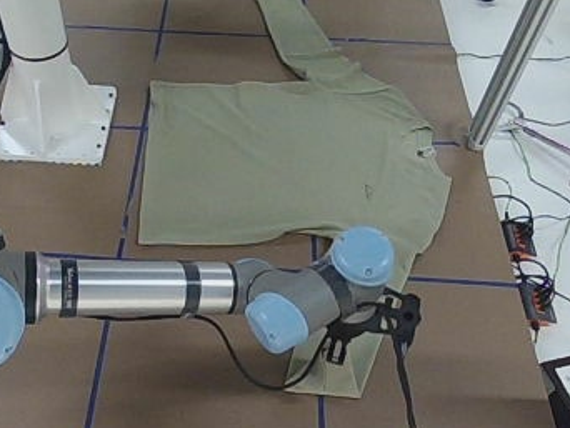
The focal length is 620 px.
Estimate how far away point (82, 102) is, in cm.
141.7
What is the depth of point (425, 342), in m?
1.15
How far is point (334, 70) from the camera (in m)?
1.61
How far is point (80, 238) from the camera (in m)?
1.28
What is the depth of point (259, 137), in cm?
145.8
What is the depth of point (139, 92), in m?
1.56
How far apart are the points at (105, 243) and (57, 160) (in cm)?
26.9
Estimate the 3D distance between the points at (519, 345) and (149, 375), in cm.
68.7
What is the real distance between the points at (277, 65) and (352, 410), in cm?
97.6
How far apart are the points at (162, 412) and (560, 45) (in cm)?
169.2
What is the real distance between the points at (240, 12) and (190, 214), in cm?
79.3
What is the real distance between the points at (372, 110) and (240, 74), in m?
0.35
